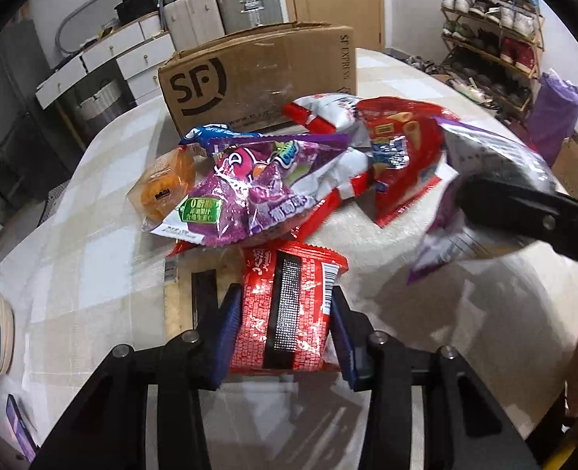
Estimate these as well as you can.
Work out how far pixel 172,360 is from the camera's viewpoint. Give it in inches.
about 2.5 in
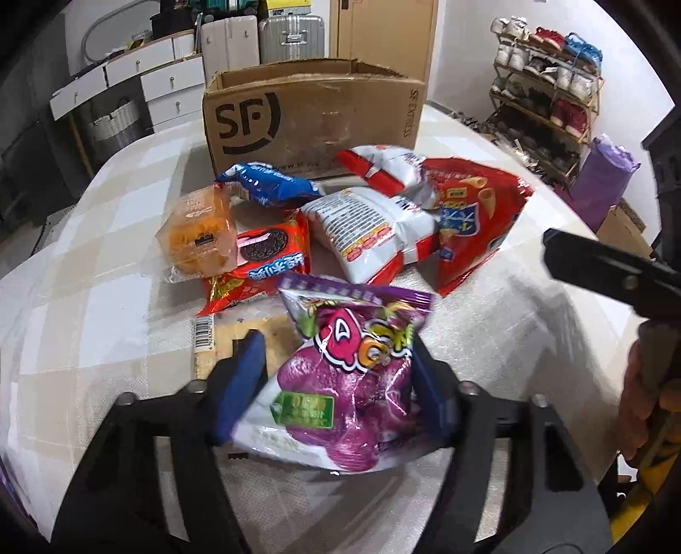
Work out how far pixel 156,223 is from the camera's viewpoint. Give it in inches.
about 8.5 in
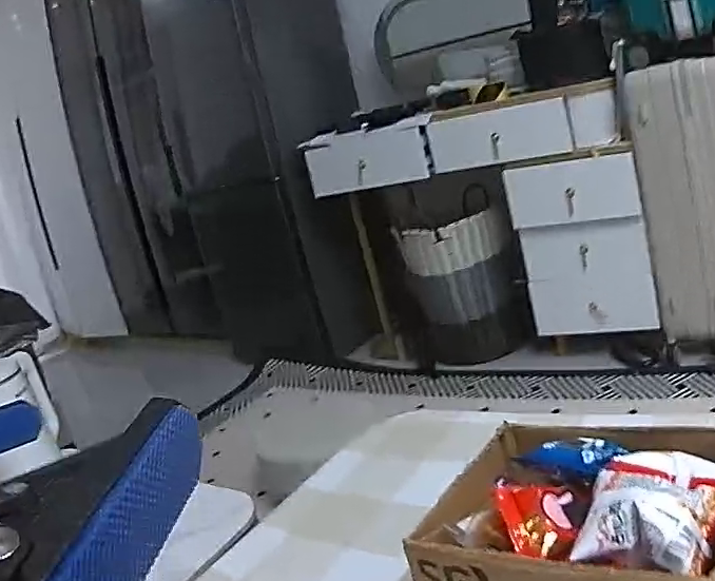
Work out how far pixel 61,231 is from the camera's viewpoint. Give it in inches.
about 126.3 in
